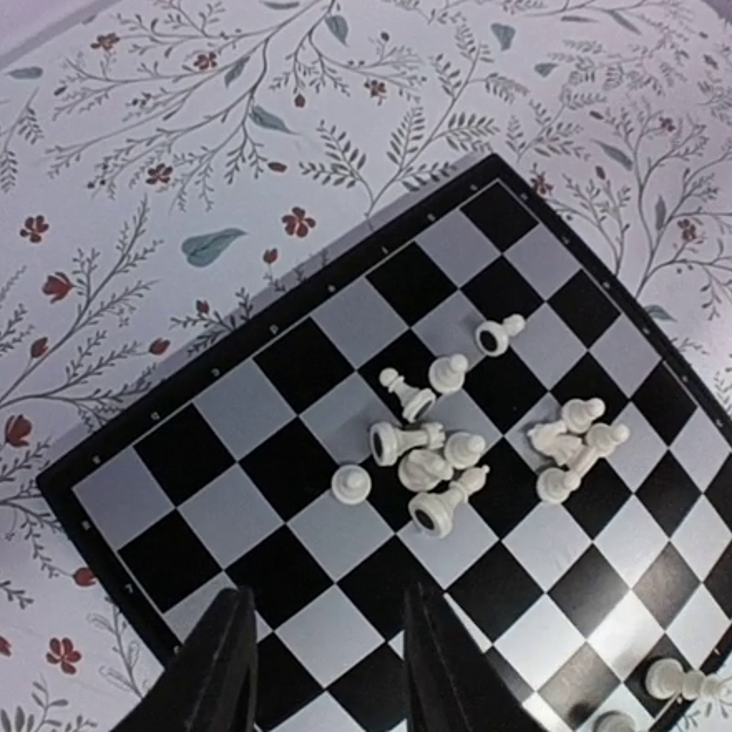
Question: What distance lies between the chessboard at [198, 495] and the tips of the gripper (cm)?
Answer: The fingertips are 13.6 centimeters from the chessboard at [198, 495].

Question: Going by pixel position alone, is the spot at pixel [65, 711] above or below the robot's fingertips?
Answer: In the picture, the spot at pixel [65, 711] is below the robot's fingertips.

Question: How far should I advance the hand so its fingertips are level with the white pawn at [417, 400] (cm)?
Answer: Close to 12.6 centimeters.

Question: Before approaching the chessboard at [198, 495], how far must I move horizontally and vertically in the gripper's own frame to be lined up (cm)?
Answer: To line the gripper up with the chessboard at [198, 495] in its own frame, it should move 5.3 centimeters to the left and 6.9 centimeters down.

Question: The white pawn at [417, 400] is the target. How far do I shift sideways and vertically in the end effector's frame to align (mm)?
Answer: To center the white pawn at [417, 400] on the tool axis, the gripper moves 34 millimeters to the right and 36 millimeters down.

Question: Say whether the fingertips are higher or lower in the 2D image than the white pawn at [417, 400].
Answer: In the 2D image, the fingertips appear lower than the white pawn at [417, 400].

